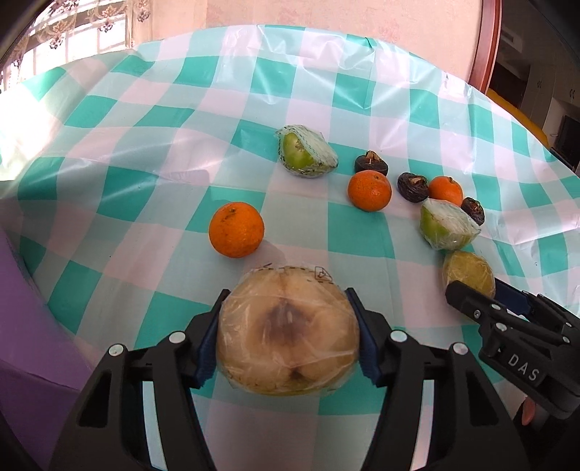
For this photo, is the surface at column 152, row 252 or the surface at column 428, row 168 closer to the camera?
The surface at column 152, row 252
Compute the norm of the vector from the surface at column 379, row 184 to the surface at column 353, row 166. A rough figure will do.
3 inches
Is it the surface at column 446, row 82 or the surface at column 274, row 331 that's closer to the camera?
The surface at column 274, row 331
How far would I have to move to get from the surface at column 428, row 168 to the surface at column 446, row 82 in a straight line? A rough figure will do.
6 inches
Determine whether the surface at column 379, row 184 or the surface at column 353, row 166 is closer to the camera.
The surface at column 379, row 184
